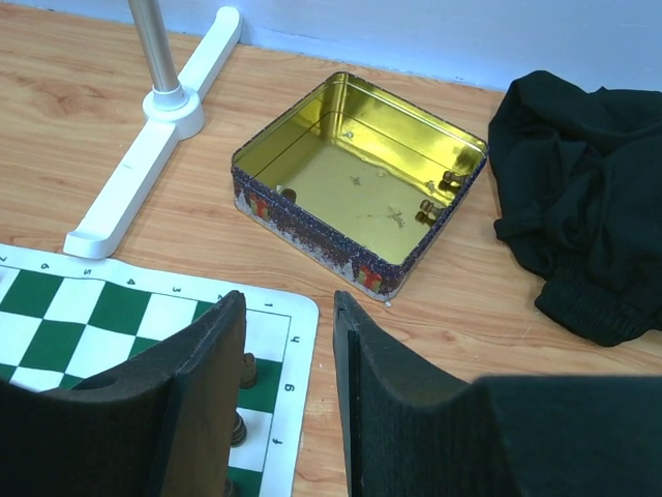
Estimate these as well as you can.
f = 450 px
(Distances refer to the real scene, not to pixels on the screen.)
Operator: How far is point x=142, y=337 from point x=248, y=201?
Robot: ~139 mm.
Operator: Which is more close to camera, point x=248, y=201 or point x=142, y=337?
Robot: Point x=142, y=337.
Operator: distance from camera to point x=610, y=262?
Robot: ~330 mm.
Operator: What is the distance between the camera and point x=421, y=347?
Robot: ~348 mm.
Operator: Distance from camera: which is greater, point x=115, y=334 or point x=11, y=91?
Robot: Point x=11, y=91.
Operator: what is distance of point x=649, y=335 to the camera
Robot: ~376 mm.
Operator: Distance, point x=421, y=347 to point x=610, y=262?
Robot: ~149 mm.
